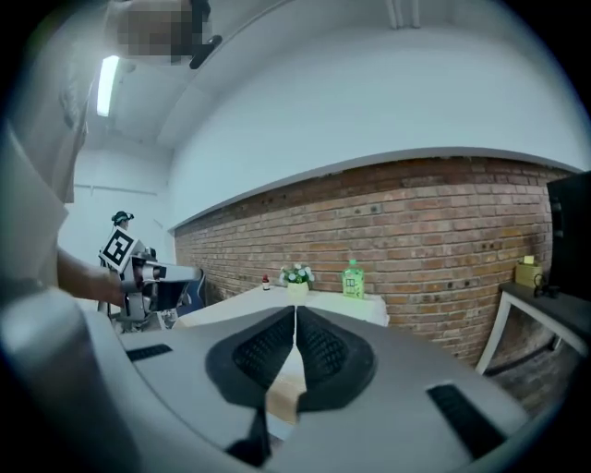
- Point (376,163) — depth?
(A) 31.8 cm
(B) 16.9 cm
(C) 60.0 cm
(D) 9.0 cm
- C
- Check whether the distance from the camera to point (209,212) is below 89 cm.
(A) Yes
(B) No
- B
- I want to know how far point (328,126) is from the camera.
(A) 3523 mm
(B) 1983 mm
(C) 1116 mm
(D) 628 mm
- D
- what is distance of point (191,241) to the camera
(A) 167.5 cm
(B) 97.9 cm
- A
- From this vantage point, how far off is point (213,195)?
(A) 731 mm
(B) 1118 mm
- B
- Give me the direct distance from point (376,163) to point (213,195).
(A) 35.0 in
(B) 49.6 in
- B
